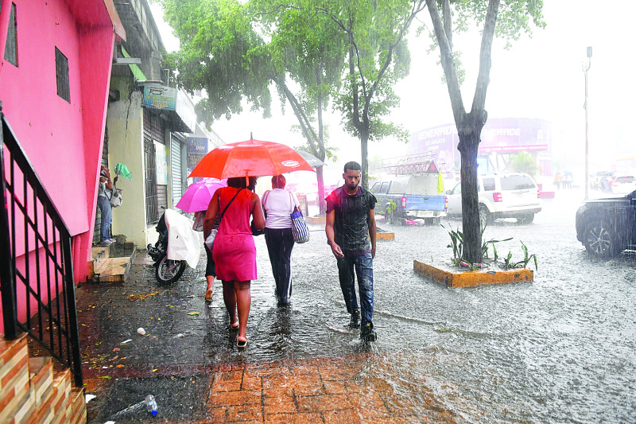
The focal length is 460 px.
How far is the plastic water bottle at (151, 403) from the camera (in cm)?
321.7
